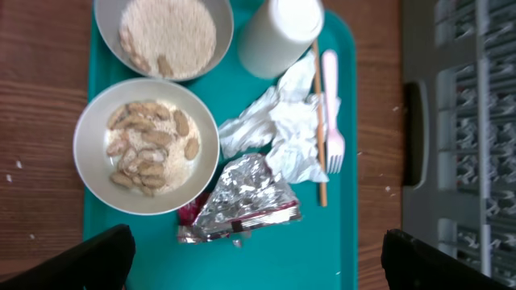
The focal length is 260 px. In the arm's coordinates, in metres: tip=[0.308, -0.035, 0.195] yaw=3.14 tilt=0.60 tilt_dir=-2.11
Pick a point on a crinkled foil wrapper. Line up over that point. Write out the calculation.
Crinkled foil wrapper: pixel (253, 201)
Going straight down, the gripper lands at: (202, 191)
Error right in the picture ≈ 0.052 m
Error up in the picture ≈ -0.013 m
Picture right, in the arm's axes = (cos(yaw), sin(yaw)) = (cos(3.14), sin(3.14)) = (-1.000, 0.002)
Picture up, in the arm's axes = (-sin(yaw), cos(yaw)) = (-0.002, -1.000)
Move = error right × picture right + error up × picture up = 0.052 × (-1.000, 0.002) + (-0.013) × (-0.002, -1.000) = (-0.052, 0.013) m
New position = tip + move = (0.308, -0.035) + (-0.052, 0.013) = (0.256, -0.022) m
Distance to move = √((-0.052)² + 0.013²) = 0.054 m
Lined up to begin with (within 0.02 m)? 0.054 ≥ 0.02, so no
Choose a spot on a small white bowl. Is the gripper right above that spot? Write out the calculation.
Small white bowl: pixel (135, 89)
Going straight down, the gripper lands at: (202, 191)
Error right in the picture ≈ -0.060 m
Error up in the picture ≈ 0.092 m
Picture right, in the arm's axes = (cos(yaw), sin(yaw)) = (cos(3.14), sin(3.14)) = (-1.000, 0.002)
Picture up, in the arm's axes = (-sin(yaw), cos(yaw)) = (-0.002, -1.000)
Move = error right × picture right + error up × picture up = -0.060 × (-1.000, 0.002) + 0.092 × (-0.002, -1.000) = (0.060, -0.092) m
New position = tip + move = (0.308, -0.035) + (0.060, -0.092) = (0.368, -0.127) m
Distance to move = √(0.060² + (-0.092)²) = 0.110 m
Lined up (within 0.02 m)? 0.110 ≥ 0.02, so no
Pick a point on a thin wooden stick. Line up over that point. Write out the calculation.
Thin wooden stick: pixel (323, 196)
Going straight down, the gripper lands at: (202, 191)
Error right in the picture ≈ 0.151 m
Error up in the picture ≈ -0.016 m
Picture right, in the arm's axes = (cos(yaw), sin(yaw)) = (cos(3.14), sin(3.14)) = (-1.000, 0.002)
Picture up, in the arm's axes = (-sin(yaw), cos(yaw)) = (-0.002, -1.000)
Move = error right × picture right + error up × picture up = 0.151 × (-1.000, 0.002) + (-0.016) × (-0.002, -1.000) = (-0.151, 0.016) m
New position = tip + move = (0.308, -0.035) + (-0.151, 0.016) = (0.157, -0.019) m
Distance to move = √((-0.151)² + 0.016²) = 0.152 m
Lined up to begin with (within 0.02 m)? 0.152 ≥ 0.02, so no
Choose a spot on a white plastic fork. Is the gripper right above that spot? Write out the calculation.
White plastic fork: pixel (335, 144)
Going straight down, the gripper lands at: (202, 191)
Error right in the picture ≈ 0.168 m
Error up in the picture ≈ 0.049 m
Picture right, in the arm's axes = (cos(yaw), sin(yaw)) = (cos(3.14), sin(3.14)) = (-1.000, 0.002)
Picture up, in the arm's axes = (-sin(yaw), cos(yaw)) = (-0.002, -1.000)
Move = error right × picture right + error up × picture up = 0.168 × (-1.000, 0.002) + 0.049 × (-0.002, -1.000) = (-0.168, -0.049) m
New position = tip + move = (0.308, -0.035) + (-0.168, -0.049) = (0.140, -0.084) m
Distance to move = √((-0.168)² + (-0.049)²) = 0.175 m
Lined up (within 0.02 m)? 0.175 ≥ 0.02, so no
